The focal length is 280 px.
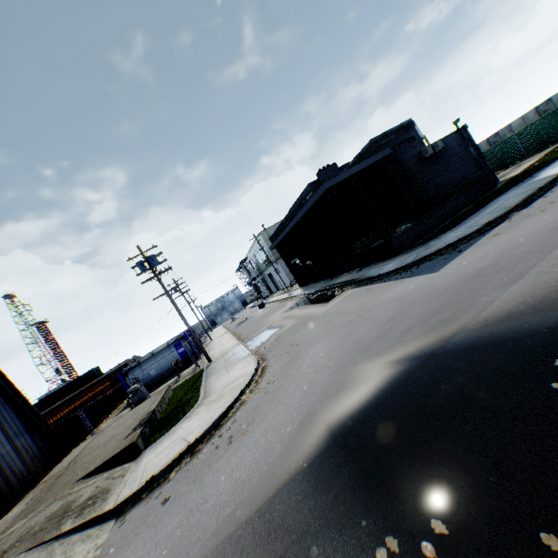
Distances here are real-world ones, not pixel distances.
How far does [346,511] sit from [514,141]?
104ft

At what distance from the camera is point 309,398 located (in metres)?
6.88

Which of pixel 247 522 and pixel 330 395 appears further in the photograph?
pixel 330 395

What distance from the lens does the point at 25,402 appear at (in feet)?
49.3

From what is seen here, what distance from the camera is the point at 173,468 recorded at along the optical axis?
764cm

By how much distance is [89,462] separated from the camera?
10.9 m

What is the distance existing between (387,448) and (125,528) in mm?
6268

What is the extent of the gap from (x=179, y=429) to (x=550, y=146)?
32.0m

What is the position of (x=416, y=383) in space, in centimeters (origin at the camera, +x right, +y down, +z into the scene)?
(250, 190, 508)

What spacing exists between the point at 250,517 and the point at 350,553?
1964 millimetres

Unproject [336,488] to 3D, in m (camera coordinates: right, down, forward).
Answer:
(0.81, 2.98, 3.96)

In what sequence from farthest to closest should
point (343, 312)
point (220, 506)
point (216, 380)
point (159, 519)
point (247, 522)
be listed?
1. point (216, 380)
2. point (343, 312)
3. point (159, 519)
4. point (220, 506)
5. point (247, 522)

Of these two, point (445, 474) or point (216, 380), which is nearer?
point (445, 474)

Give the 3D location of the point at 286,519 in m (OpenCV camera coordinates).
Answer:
(0.11, 3.42, 3.97)

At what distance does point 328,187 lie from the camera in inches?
642

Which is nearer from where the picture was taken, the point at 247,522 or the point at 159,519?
the point at 247,522

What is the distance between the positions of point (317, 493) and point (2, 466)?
51.9 ft

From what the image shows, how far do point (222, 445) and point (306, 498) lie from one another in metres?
3.87

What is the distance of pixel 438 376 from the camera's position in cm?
490

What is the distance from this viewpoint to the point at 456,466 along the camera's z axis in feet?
10.7

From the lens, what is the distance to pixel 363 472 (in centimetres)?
394

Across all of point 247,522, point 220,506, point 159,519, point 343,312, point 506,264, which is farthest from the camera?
point 343,312

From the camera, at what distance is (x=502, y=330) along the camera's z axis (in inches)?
199
